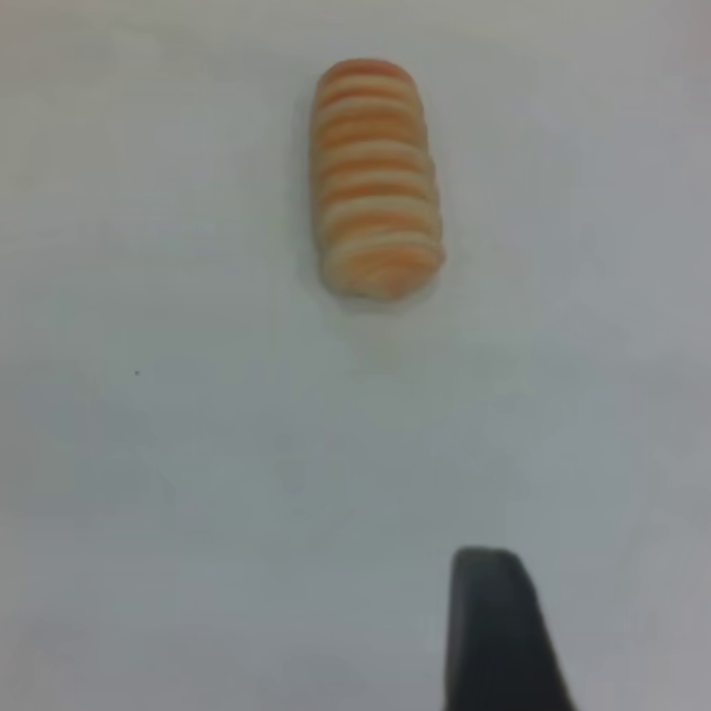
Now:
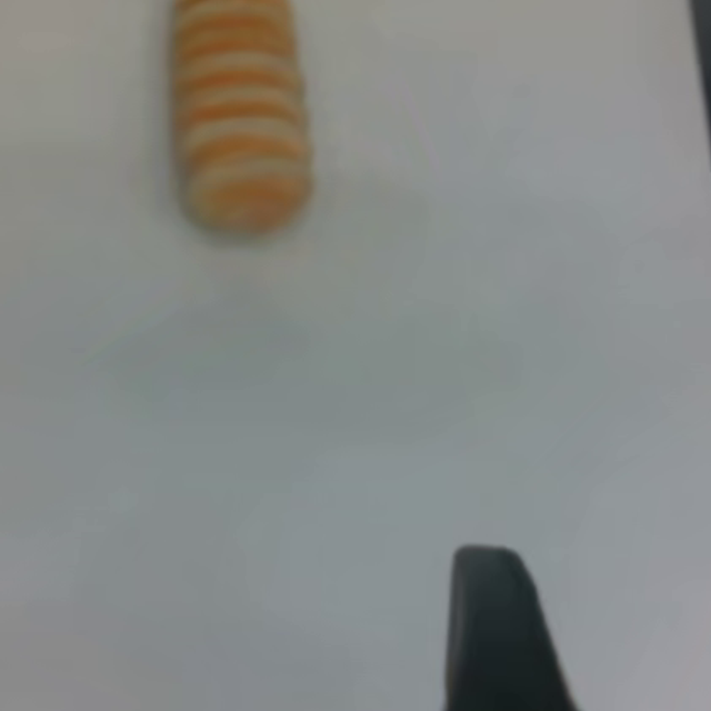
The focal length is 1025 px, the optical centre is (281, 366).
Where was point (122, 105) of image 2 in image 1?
[265, 190]
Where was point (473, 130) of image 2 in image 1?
[592, 217]
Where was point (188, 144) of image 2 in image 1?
[325, 220]
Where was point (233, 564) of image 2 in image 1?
[363, 605]
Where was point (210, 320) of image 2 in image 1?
[342, 379]
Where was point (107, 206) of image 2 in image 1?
[250, 276]
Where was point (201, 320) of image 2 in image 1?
[334, 378]
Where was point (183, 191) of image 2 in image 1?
[320, 262]
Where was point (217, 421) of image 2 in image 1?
[347, 471]
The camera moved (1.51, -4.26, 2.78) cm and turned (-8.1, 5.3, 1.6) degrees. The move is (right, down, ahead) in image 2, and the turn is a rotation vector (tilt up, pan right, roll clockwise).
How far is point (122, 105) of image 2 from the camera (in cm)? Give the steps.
In image 1: (265, 190)
Lens distortion: small
Without the rotation = (265, 190) rotated by (8.1, -5.3, -1.6) degrees = (160, 36)
Disparity in y = 36 - 105 = -69 px
Pixels from centre = 36 - 366 = -330 px
Depth = (focal length · move down - pixels from centre · move ahead) / disparity = (1025 · (-4.26) - (-330) · 2.78) / (-69) = (-4366.5 - (-917.4)) / (-69) = -3449.1 / (-69) = 50.0 cm
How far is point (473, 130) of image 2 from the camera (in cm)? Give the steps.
In image 1: (592, 217)
Lens distortion: small
Without the rotation = (592, 217) rotated by (8.1, -5.3, -1.6) degrees = (493, 63)
Disparity in y = 63 - 130 = -67 px
Pixels from centre = 63 - 366 = -303 px
Depth = (focal length · move down - pixels from centre · move ahead) / disparity = (1025 · (-4.26) - (-303) · 2.78) / (-67) = (-4366.5 - (-842.34)) / (-67) = -3524.16 / (-67) = 52.6 cm
